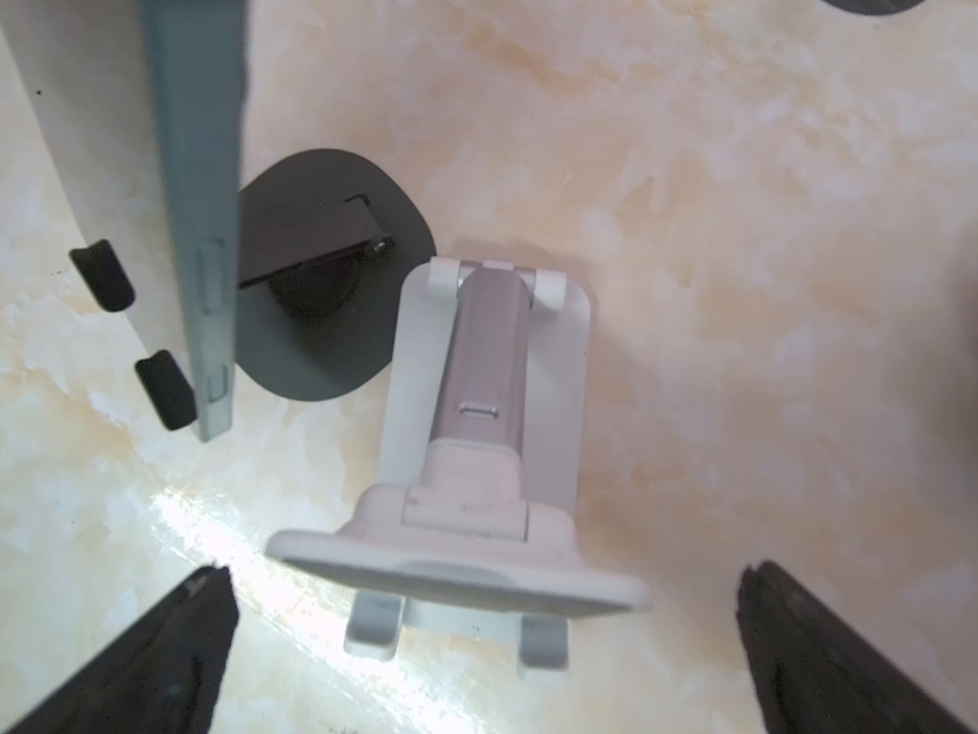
Horizontally, relative to the black round-footed stand located at (307, 346), is the empty white stand located at (473, 395) left or right in the picture?
right

If a person carried the empty white stand located at (473, 395) to the black round-footed stand located at (307, 346), would they be moving it farther from the camera or closer to the camera?
farther

